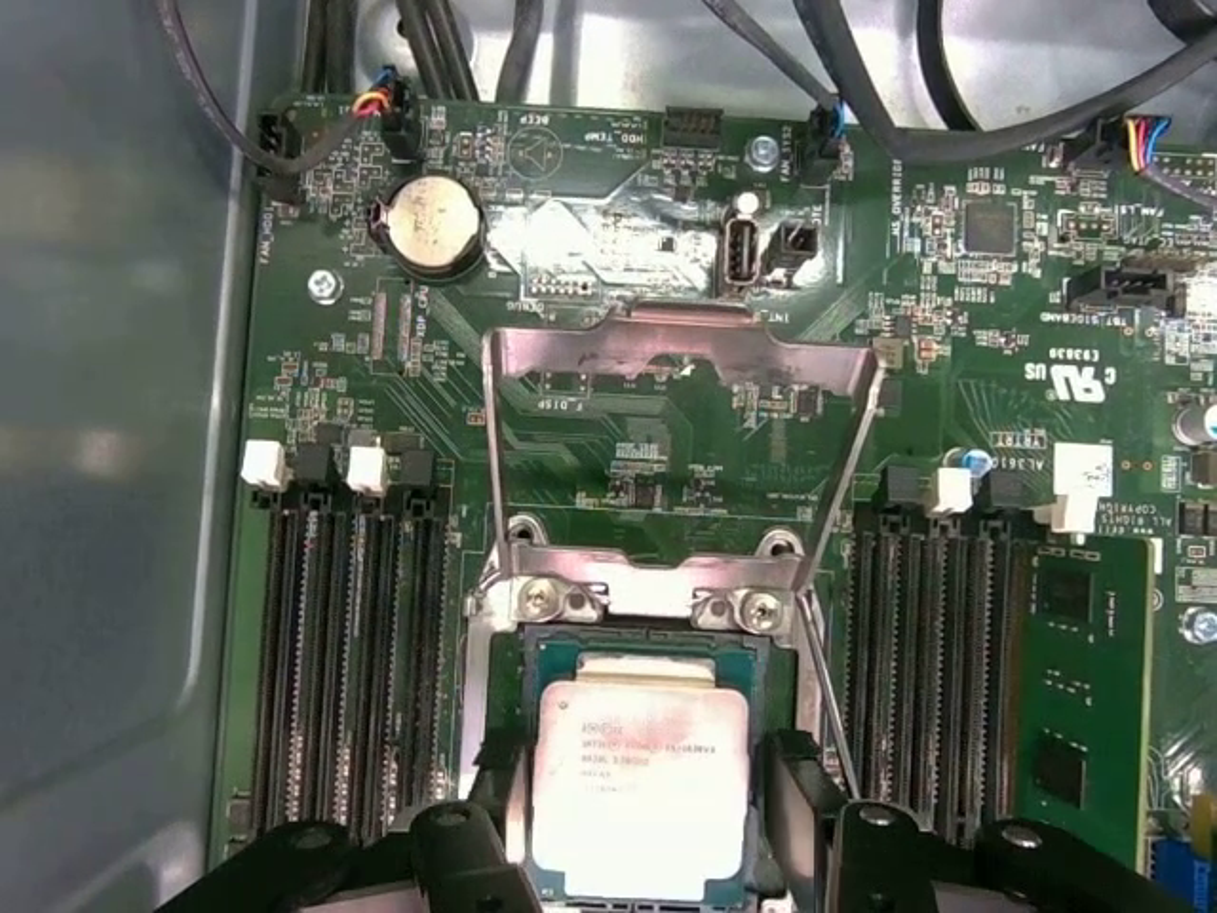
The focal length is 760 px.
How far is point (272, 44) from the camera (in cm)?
16.9
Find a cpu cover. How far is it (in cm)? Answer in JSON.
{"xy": [685, 341], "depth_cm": 16.4}
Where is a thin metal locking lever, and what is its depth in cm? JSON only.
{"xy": [835, 719], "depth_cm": 15.9}
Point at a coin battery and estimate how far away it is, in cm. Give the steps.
Pixel: (428, 227)
Endpoints: (398, 185), (469, 273)
Span in the image = √((469 - 398)² + (273 - 185)²) = 113 px
Actual span ≈ 2.4 cm
Depth = focal length × actual span / span in the image = 760 × 2.4 / 113 = 16.1 cm
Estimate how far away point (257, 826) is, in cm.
15.7
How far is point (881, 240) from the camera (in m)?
0.17
